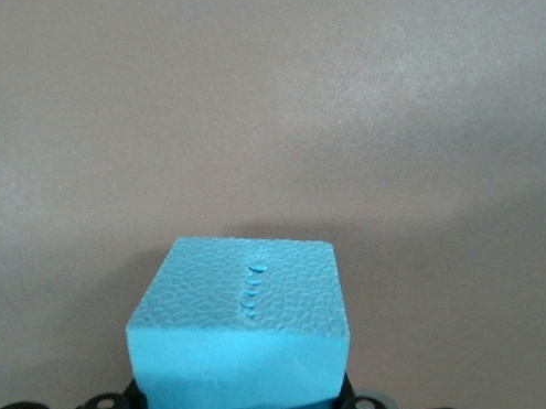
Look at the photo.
sensor-to-pixel (x=290, y=11) distance - 19.5 cm
sensor-to-light blue block at (x=238, y=329) distance - 10.8 cm
sensor-to-pixel (x=341, y=386) distance - 12.0 cm
sensor-to-pixel (x=307, y=358) distance - 11.1 cm
